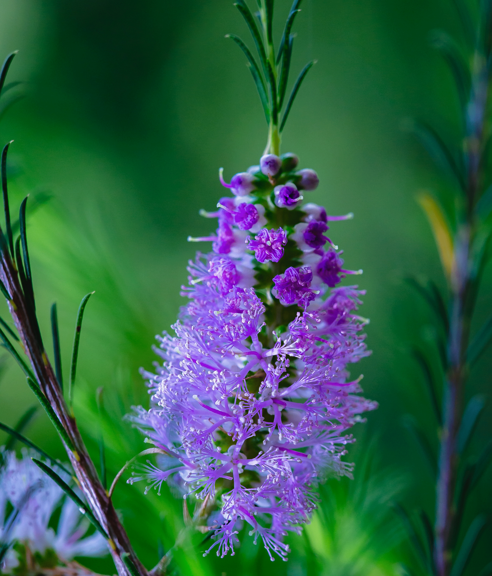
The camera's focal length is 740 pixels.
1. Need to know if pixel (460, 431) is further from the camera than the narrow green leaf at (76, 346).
yes
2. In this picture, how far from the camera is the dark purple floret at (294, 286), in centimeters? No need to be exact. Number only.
10
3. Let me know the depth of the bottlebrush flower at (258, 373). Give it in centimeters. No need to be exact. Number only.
11
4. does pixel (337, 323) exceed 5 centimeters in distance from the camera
yes
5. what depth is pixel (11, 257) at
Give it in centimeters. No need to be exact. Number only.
9
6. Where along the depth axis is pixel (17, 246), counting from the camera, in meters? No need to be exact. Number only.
0.09
